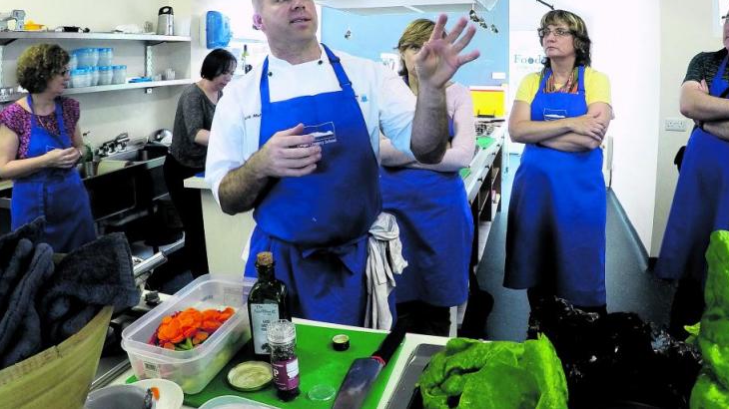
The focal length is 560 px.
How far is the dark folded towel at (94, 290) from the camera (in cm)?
69.6
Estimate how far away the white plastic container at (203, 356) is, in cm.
113.5
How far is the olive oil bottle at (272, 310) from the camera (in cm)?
114.7
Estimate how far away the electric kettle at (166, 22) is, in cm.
510.2
